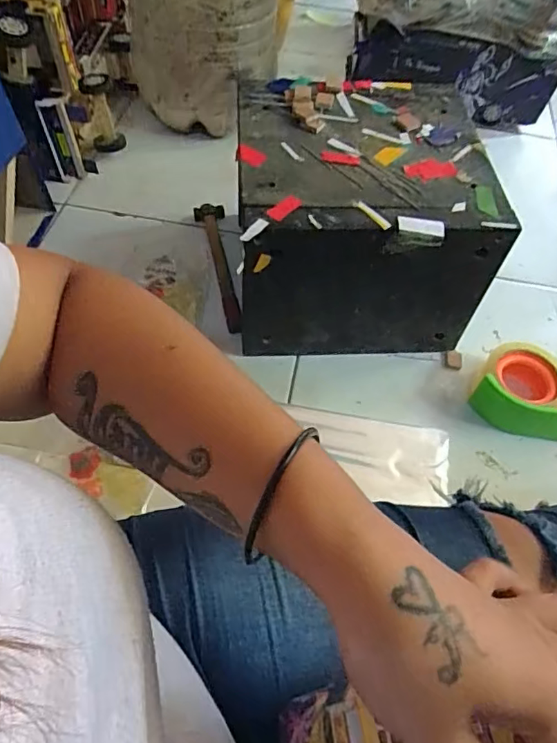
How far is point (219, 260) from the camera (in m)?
0.743
